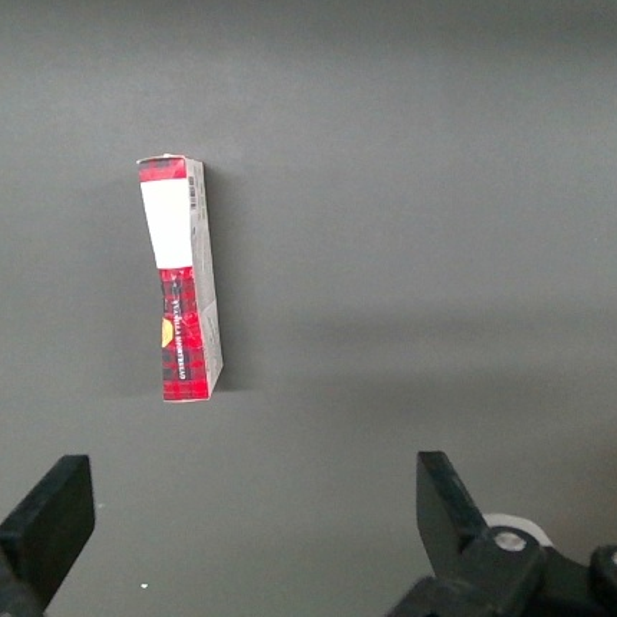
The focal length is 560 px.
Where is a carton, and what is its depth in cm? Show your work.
Pixel: (185, 280)
Edges: (168, 154), (196, 400)
Span in the image = sqrt((196 - 168)^2 + (400 - 154)^2) = 248 px
Physical span ≈ 21.5 cm
Depth = focal length * physical span / span in the image = 560 * 21.5 / 248 = 48.5 cm
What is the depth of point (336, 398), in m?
0.571
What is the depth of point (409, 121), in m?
0.522
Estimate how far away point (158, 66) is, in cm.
51.4
